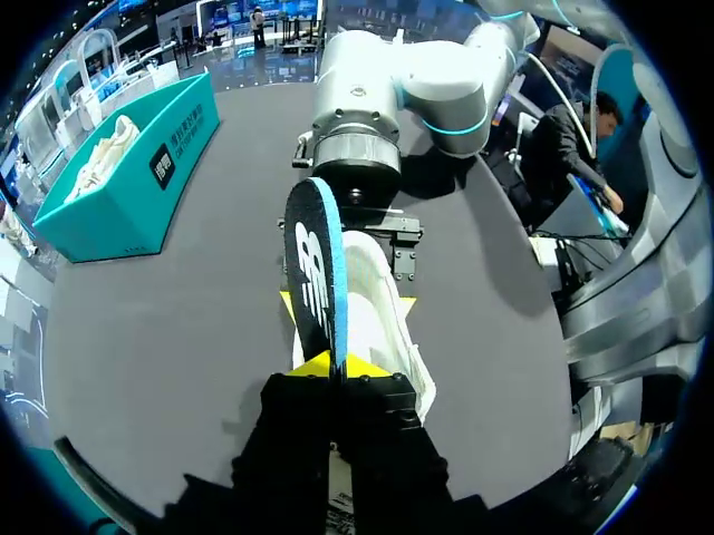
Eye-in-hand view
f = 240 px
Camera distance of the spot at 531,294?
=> 11.2 in
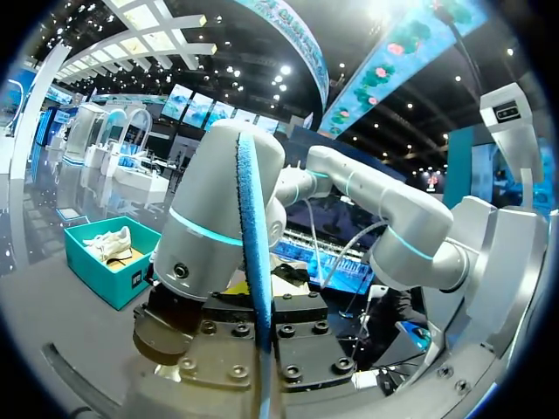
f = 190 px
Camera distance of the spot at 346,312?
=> 82.0 in
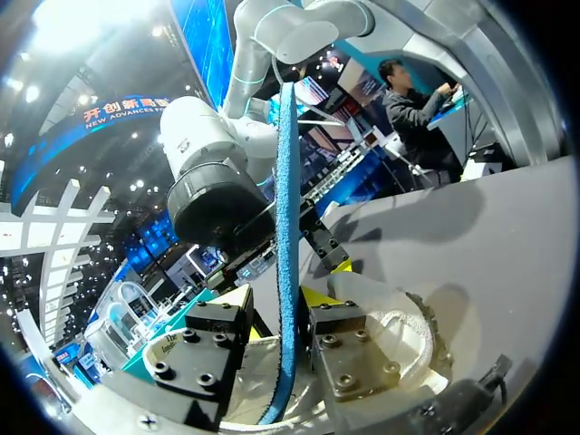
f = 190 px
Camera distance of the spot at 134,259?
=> 203.3 in
